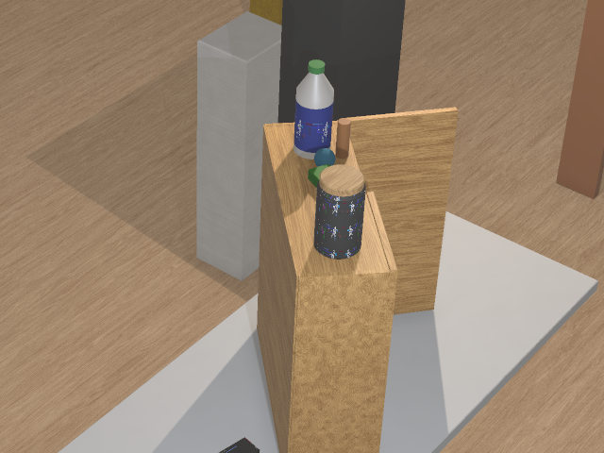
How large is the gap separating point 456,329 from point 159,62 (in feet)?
9.013

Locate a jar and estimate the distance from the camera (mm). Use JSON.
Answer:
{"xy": [339, 211], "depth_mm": 2586}

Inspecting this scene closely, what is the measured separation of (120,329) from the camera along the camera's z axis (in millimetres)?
4572

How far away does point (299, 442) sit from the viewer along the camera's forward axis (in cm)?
285.0

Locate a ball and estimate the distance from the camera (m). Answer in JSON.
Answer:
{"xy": [324, 157], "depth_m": 2.840}

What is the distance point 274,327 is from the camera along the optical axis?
9.763 ft

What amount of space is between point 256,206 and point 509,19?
1938 millimetres

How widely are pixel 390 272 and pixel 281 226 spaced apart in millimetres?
247

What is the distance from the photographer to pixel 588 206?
5.168 metres

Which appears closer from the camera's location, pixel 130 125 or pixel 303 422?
pixel 303 422

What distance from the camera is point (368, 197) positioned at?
110.32 inches

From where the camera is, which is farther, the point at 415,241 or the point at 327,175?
the point at 415,241

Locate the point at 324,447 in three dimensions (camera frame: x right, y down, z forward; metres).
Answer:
(0.041, 0.411, 2.868)

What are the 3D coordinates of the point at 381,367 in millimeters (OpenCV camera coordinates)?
(143, 253, 2772)

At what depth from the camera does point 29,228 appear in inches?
194.56

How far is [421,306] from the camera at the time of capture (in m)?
3.343

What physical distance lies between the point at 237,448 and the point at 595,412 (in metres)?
1.712

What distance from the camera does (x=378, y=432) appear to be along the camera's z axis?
2872mm

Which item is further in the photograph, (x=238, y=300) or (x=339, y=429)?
(x=238, y=300)
